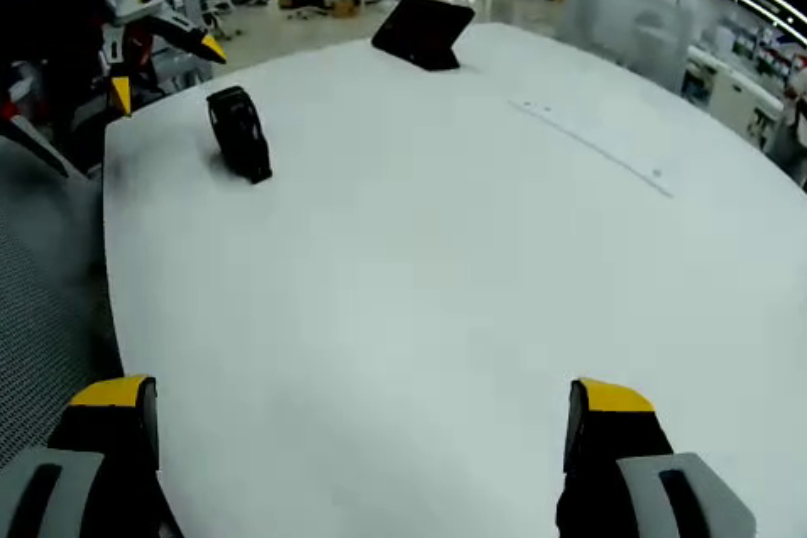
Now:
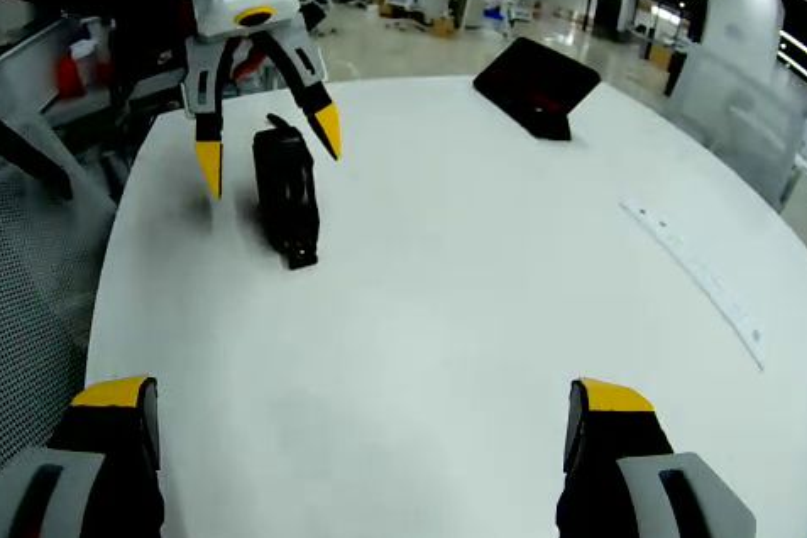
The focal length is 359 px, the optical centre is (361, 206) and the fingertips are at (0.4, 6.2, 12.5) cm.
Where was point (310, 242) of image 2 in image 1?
[264, 163]
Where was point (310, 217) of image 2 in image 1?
[261, 147]
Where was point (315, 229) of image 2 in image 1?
[266, 154]
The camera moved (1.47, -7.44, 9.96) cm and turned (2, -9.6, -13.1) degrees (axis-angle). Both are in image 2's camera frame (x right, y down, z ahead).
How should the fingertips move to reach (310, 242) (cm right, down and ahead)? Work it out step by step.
Match in image 1: (264, 163)
Lens distortion: small
With the camera's turn undone = (264, 163) rotated by (-2, 9.6, 13.1) degrees = (336, 163)
Shift in y = 163 - 242 = -79 px
Pixels from centre = 163 - 206 = -43 px
Depth = (focal length * move down - pixels from centre * move ahead) / shift = (359 * (-7.44) - (-43) * 9.96) / (-79) = (-2670.96 - (-428.28)) / (-79) = -2242.68 / (-79) = 28.4 cm
Right of the camera = (x - centre x) * depth / focal length = (310 - 361) * 28.4 / 359 = -4.0 cm
Down from the camera = (y - centre y) * depth / focal length = (242 - 206) * 28.4 / 359 = 2.8 cm
From the fingertips = (right, down, depth) - fingertips = (-4.0, 2.8, 28.4) - (0.4, 6.2, 12.5) = (-4.4, -3.4, 15.9) cm
Between the fingers? no
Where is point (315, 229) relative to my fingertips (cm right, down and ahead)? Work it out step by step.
Match in image 1: (266, 154)
Lens distortion: small
With the camera's turn undone = (266, 154) rotated by (-2, 9.6, 13.1) degrees = (340, 155)
Shift in y = 155 - 229 = -74 px
Pixels from centre = 155 - 206 = -51 px
Depth = (focal length * move down - pixels from centre * move ahead) / shift = (359 * (-7.44) - (-51) * 9.96) / (-74) = (-2670.96 - (-507.96)) / (-74) = -2163 / (-74) = 29.2 cm
Right of the camera = (x - centre x) * depth / focal length = (315 - 361) * 29.2 / 359 = -3.7 cm
Down from the camera = (y - centre y) * depth / focal length = (229 - 206) * 29.2 / 359 = 1.9 cm
From the fingertips = (right, down, depth) - fingertips = (-3.7, 1.9, 29.2) - (0.4, 6.2, 12.5) = (-4.1, -4.3, 16.7) cm
Between the fingers? no
